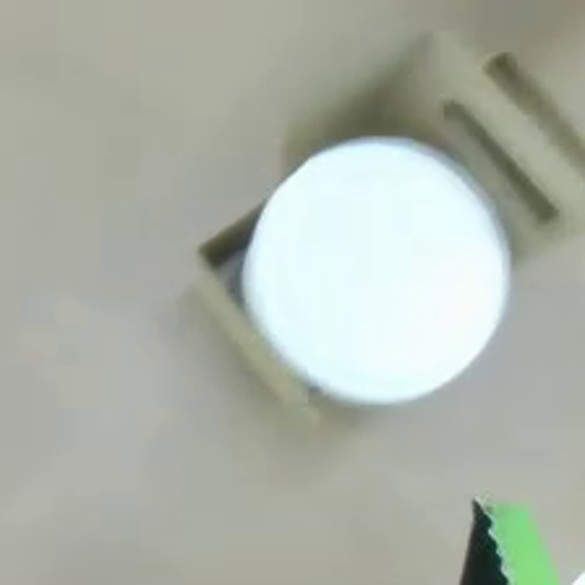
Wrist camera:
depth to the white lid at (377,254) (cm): 31.4
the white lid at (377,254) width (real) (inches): 3.5
